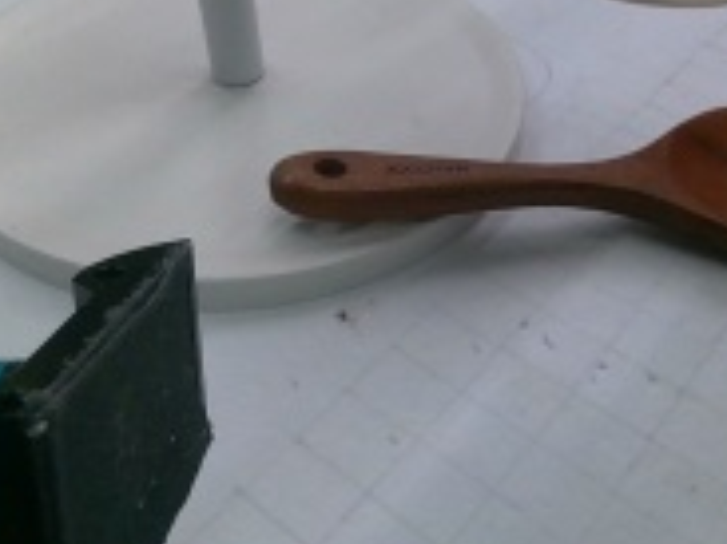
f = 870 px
Operator: What distance is the dark brown wooden spoon at (653, 188) from the camera at (inches)?
Robot: 10.2
Operator: Which lies at the greater depth: the point at (307, 65) or the white gridded mat at (534, 530)?
Robot: point at (307, 65)
Operator: How far away does the point at (280, 526) sit from the point where this was shot (inches)?
Robot: 8.1
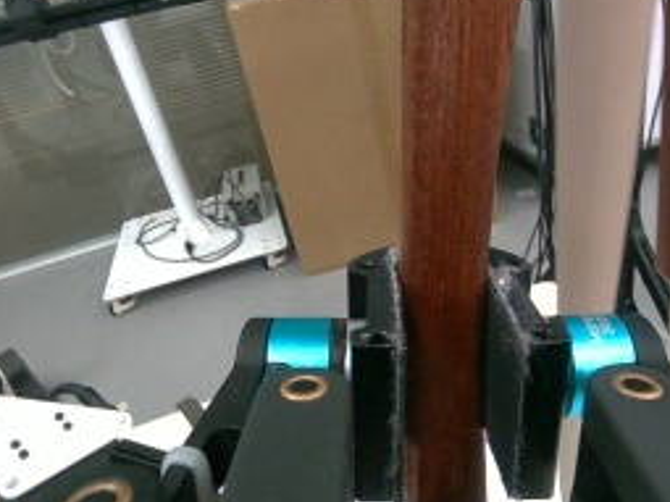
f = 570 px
Operator: What distance is the brown handle at (458, 224) from the camera at (inches)?
Robot: 3.2
Operator: Which lies at the greater depth: the point at (300, 82) or the point at (492, 53)?
Robot: point at (300, 82)
Operator: How far away does the point at (153, 140) sit from the point where this was shot (inches)?
Robot: 81.8
